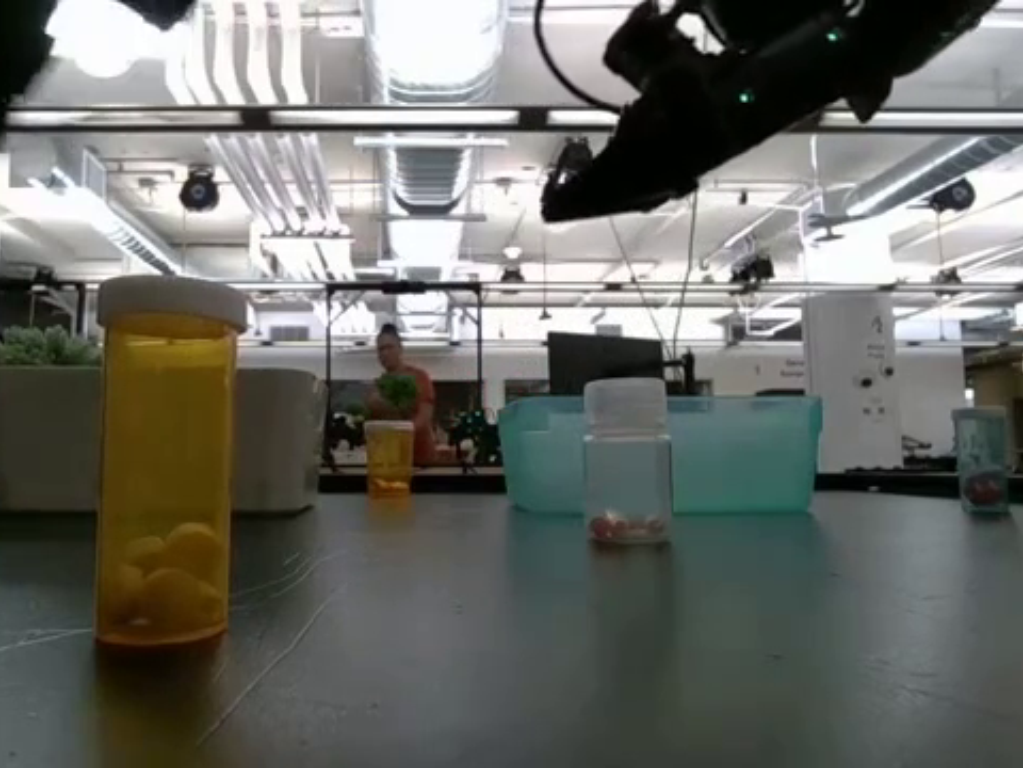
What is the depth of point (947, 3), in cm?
40.0
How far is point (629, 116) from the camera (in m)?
0.414
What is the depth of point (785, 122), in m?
0.438
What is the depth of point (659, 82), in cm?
37.1
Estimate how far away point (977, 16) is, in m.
0.416
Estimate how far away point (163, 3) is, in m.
0.329
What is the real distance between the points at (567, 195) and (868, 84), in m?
0.188
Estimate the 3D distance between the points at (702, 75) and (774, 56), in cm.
9.4
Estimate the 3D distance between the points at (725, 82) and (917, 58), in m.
0.124
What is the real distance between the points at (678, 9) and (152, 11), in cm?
29.7
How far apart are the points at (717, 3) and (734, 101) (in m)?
0.080
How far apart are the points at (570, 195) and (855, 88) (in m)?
0.187
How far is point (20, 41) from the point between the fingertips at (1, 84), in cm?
2.7
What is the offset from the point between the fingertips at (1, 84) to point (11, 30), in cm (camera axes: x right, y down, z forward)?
1.6, -0.8, -2.1
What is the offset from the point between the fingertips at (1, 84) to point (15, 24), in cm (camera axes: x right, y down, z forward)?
1.7, -1.1, -2.0
